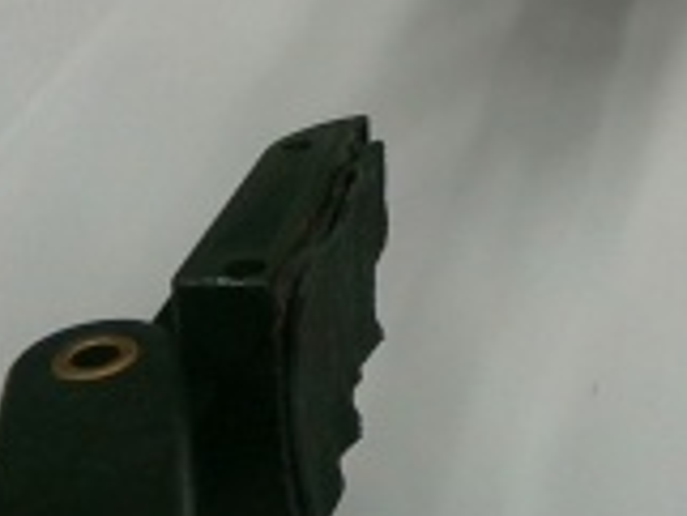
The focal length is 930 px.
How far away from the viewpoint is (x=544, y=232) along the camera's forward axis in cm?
23.5

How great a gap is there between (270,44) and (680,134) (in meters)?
0.121

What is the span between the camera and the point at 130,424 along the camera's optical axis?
0.221ft

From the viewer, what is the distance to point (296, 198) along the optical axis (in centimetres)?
8.7

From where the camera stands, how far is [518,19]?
11.08 inches

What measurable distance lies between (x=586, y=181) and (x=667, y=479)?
0.084 metres

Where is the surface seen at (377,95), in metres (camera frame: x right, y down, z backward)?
(0.010, -0.045, -0.258)

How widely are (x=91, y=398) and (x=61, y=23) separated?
216 millimetres

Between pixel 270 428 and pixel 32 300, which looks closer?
pixel 270 428

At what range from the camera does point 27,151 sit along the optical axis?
23.8 centimetres

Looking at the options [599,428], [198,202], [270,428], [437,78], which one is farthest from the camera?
[437,78]

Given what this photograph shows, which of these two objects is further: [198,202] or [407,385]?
[198,202]

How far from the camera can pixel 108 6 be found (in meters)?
0.269

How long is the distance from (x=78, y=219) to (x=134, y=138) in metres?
0.027

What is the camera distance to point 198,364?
0.077m

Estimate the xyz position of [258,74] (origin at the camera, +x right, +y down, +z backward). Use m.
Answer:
(-0.023, -0.051, -0.259)

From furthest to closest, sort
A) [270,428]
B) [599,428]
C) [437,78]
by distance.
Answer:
1. [437,78]
2. [599,428]
3. [270,428]

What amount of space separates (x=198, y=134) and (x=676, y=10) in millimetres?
162

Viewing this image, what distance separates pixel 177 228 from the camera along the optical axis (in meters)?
0.229

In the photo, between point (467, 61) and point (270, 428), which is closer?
point (270, 428)

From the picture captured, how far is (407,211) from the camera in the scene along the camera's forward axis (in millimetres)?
236

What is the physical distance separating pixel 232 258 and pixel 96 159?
6.69 inches

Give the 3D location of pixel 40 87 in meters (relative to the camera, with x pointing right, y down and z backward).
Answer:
(-0.076, -0.044, -0.250)
